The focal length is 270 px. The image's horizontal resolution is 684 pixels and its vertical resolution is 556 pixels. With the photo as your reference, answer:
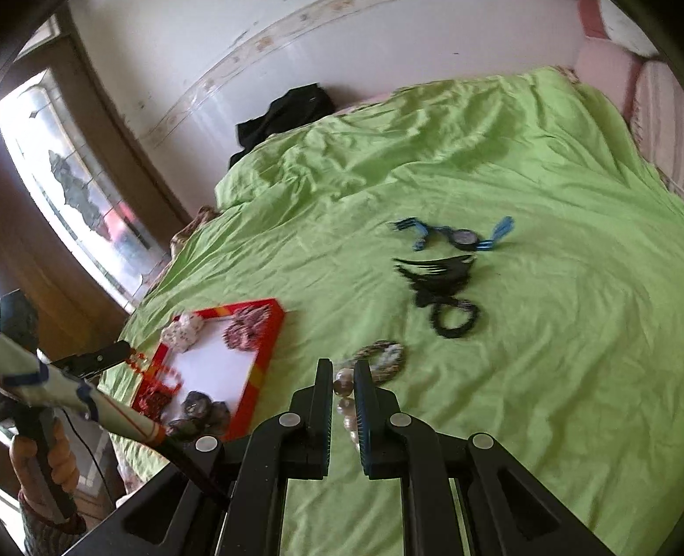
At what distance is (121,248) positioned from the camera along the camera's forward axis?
3.010 ft

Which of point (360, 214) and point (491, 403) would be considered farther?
point (360, 214)

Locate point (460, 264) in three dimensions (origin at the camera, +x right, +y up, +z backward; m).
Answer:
(0.145, 0.019, -0.307)

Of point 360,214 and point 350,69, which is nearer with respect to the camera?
point 360,214

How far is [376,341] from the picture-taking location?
0.297 metres

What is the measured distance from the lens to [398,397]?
0.241 m

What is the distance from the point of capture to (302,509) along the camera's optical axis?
17.7 cm

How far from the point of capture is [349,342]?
31.2cm

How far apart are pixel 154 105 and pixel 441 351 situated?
1473 mm

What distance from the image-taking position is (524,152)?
380 mm

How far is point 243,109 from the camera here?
32.30 inches

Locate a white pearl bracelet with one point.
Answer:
(346, 411)

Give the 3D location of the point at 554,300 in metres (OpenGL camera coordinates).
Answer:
(0.237, -0.020, -0.230)

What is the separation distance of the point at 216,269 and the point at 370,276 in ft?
1.338

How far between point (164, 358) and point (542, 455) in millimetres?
579

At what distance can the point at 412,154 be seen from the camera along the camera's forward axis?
0.494m

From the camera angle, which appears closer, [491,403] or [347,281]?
[491,403]

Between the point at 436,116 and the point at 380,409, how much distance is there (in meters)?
0.554
